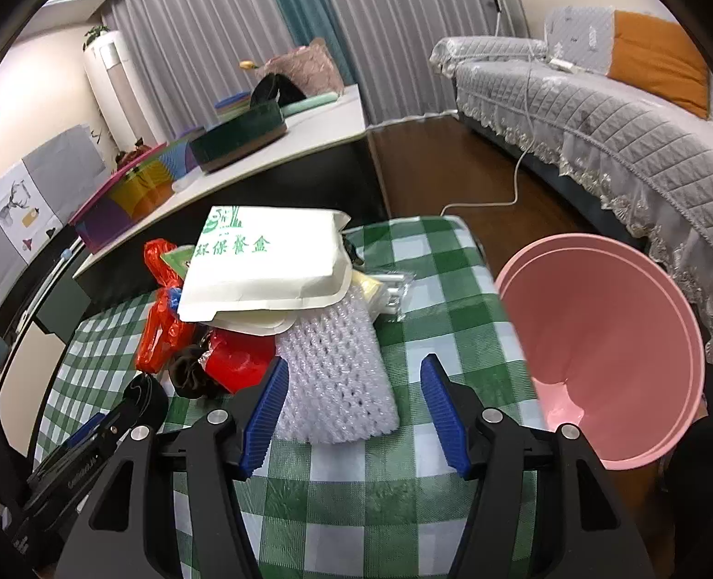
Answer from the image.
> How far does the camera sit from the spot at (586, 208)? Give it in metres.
The spot at (586, 208) sits about 0.530 m away.
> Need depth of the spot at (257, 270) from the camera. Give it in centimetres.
Close to 14.5 cm.
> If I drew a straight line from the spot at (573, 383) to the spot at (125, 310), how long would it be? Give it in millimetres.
750 mm
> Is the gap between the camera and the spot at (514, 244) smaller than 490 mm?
no
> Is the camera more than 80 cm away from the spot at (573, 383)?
no
